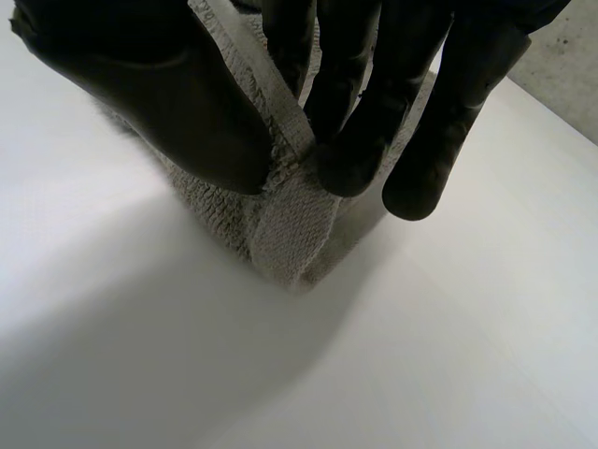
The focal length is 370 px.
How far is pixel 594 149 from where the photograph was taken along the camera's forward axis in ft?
1.708

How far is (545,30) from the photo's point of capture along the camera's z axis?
1.782ft

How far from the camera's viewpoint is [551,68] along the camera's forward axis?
554 mm

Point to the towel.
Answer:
[291, 225]

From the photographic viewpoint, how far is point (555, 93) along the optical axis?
22.08 inches

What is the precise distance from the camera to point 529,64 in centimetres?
57.0

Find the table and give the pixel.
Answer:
(439,355)
